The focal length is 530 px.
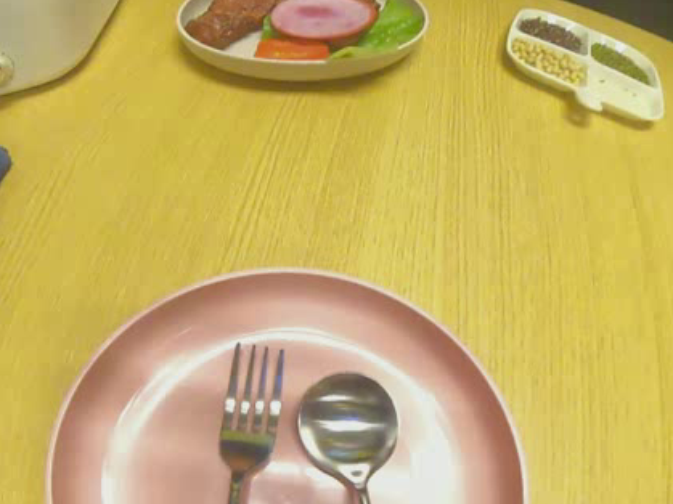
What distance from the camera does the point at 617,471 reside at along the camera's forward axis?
0.729 ft

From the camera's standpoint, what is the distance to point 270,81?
37.7 centimetres

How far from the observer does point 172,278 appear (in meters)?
0.27

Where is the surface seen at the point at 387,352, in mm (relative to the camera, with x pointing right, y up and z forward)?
(23, -53, 237)

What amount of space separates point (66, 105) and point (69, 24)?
86mm

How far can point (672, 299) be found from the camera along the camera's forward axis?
29.2 cm

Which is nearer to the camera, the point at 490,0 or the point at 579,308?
the point at 579,308

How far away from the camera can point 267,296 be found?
0.786 ft

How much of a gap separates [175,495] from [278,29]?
36.7cm

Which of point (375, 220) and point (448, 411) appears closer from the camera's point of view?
point (448, 411)

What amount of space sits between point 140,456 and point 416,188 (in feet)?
0.76

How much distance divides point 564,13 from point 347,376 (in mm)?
572

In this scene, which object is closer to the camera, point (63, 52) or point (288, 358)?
point (288, 358)

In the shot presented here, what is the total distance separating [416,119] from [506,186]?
87mm

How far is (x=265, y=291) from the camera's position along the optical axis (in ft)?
0.79

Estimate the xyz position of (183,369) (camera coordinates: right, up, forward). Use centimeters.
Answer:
(-7.1, -5.8, 22.7)

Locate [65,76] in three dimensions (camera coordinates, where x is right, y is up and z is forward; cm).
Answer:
(-22.7, 17.8, 37.5)

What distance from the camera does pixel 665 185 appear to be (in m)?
0.36

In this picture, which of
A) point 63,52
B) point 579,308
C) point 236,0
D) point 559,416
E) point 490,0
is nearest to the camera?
point 559,416

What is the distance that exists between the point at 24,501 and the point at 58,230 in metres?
0.17

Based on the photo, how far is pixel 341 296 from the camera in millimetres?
239

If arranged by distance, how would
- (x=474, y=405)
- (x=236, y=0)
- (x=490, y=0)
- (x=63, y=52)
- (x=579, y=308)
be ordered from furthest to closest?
1. (x=490, y=0)
2. (x=236, y=0)
3. (x=63, y=52)
4. (x=579, y=308)
5. (x=474, y=405)

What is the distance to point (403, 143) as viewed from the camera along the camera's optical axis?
0.35 metres
